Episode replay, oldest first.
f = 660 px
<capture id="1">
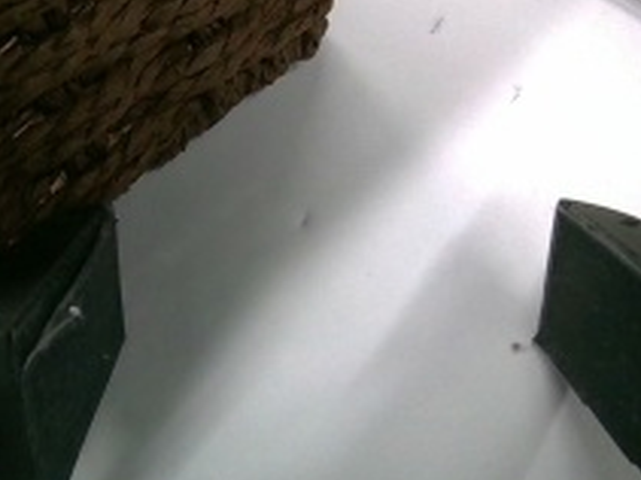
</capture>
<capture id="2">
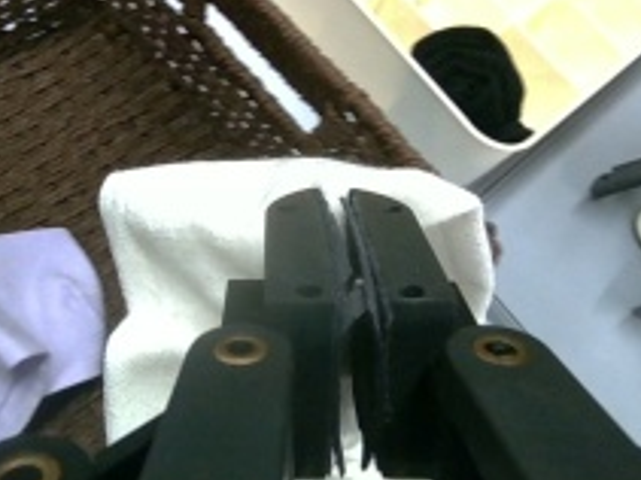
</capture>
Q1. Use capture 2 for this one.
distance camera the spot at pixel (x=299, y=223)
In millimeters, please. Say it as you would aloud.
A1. one hundred two millimetres

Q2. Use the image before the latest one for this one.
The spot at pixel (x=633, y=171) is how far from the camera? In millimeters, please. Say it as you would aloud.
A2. one hundred eight millimetres

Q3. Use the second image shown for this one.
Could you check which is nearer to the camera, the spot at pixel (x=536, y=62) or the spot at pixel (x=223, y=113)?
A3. the spot at pixel (x=223, y=113)

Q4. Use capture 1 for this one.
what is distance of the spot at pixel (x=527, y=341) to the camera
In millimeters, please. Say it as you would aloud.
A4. one hundred seven millimetres

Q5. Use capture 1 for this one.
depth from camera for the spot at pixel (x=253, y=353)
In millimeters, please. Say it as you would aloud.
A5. one hundred two millimetres

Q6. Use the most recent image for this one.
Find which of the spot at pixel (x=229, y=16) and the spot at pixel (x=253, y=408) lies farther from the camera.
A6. the spot at pixel (x=229, y=16)

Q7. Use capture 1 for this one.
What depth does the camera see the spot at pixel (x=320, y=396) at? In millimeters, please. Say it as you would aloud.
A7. one hundred millimetres

